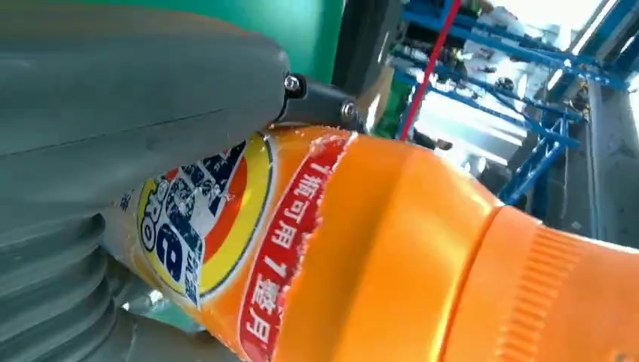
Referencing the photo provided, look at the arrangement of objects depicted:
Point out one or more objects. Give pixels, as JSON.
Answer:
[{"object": "bottle", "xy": [362, 250]}]

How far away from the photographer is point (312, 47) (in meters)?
0.675
